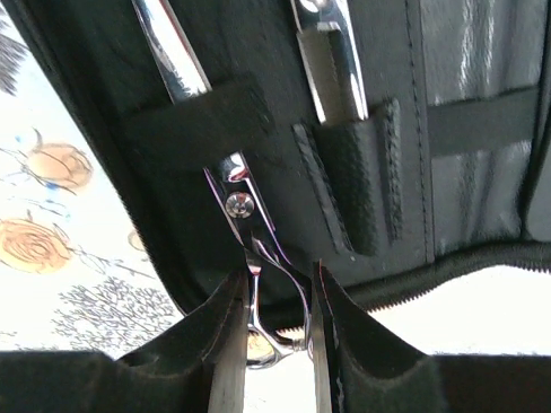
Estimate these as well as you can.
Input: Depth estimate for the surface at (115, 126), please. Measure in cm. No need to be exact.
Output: Maybe 12 centimetres.
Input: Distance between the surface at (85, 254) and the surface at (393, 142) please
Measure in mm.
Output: About 115 millimetres.
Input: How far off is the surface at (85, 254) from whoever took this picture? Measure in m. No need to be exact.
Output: 0.16 metres, roughly.
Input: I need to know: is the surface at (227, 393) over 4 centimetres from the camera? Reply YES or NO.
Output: YES
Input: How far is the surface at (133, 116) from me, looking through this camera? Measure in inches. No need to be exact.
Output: Depth: 5 inches.
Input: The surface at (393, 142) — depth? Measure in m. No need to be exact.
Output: It's about 0.13 metres away.
